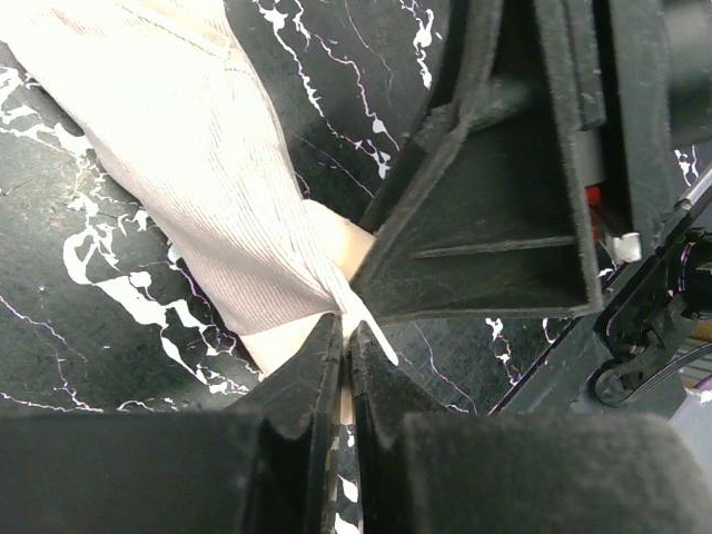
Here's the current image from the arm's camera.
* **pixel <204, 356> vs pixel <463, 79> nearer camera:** pixel <463, 79>
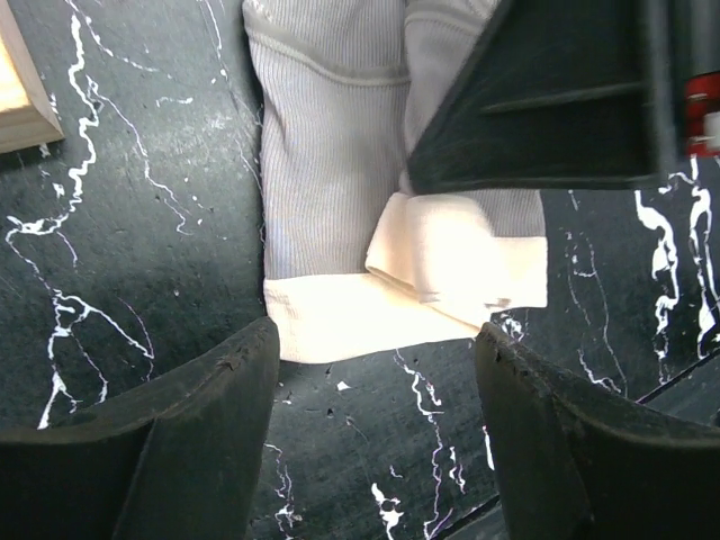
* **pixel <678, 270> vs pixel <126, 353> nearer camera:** pixel <126, 353>
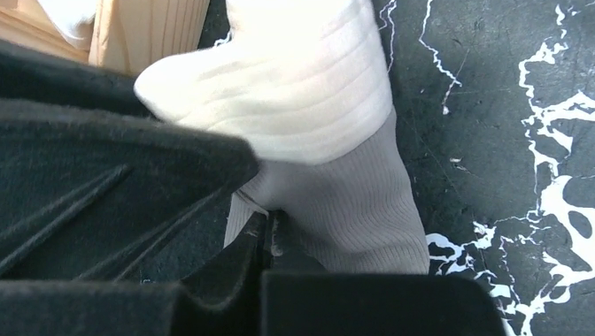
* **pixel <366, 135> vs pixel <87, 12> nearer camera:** pixel <366, 135>
